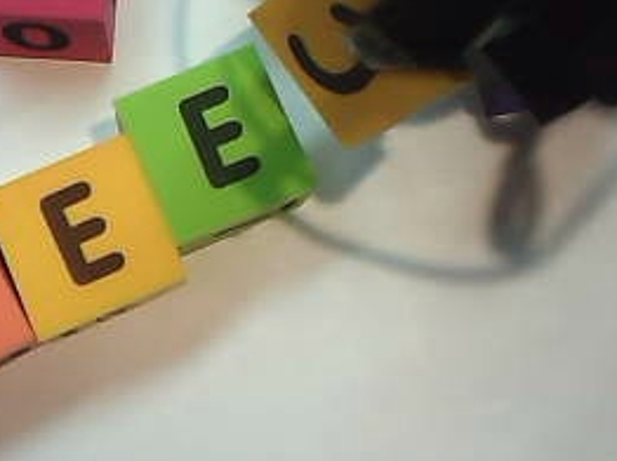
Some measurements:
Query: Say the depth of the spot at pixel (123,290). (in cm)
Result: 32.4
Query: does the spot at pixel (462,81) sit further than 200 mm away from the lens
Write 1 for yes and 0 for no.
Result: 1
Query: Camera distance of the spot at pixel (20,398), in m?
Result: 0.365
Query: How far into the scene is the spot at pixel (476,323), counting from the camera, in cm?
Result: 38.9
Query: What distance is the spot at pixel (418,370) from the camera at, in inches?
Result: 15.1
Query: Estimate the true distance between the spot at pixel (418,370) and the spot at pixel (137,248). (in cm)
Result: 11.5
